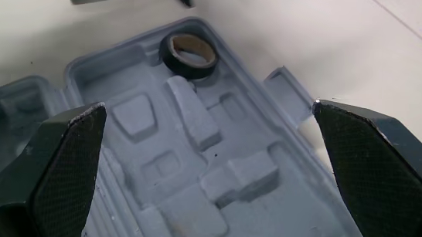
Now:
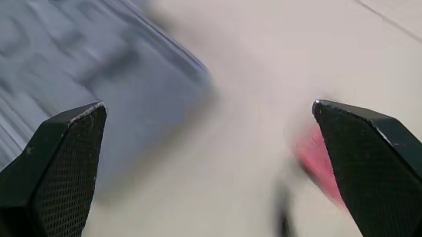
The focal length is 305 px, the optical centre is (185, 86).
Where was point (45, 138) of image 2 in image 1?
on the gripper
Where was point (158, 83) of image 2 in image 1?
[309, 233]
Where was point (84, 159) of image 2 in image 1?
on the gripper
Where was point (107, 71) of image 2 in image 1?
[246, 195]
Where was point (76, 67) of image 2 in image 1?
[212, 182]
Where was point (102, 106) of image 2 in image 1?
on the gripper
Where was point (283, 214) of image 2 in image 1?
out of view
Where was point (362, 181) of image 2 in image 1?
on the gripper
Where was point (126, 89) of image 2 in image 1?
[267, 228]
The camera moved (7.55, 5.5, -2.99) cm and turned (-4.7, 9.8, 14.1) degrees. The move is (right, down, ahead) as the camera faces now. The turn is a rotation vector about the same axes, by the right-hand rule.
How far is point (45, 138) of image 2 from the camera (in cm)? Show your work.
Same point in image 1: it moves with the camera, so can't triangulate
Depth by eye ~ 6.8 cm
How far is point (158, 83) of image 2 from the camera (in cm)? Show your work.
Same point in image 1: (309, 233)
Lens distortion: small
Corrected for the turn = (309, 233) rotated by (4.7, -9.8, -14.1) degrees = (275, 171)
Shift in x = 275 - 158 = 117 px
Pixels from centre = 275 - 185 = 90 px
Depth = (focal length * move right - pixels from centre * move ahead) / shift = (305 * 7.55 - 90 * (-2.99)) / 117 = (2302.75 - (-269.1)) / 117 = 2571.85 / 117 = 22.0 cm
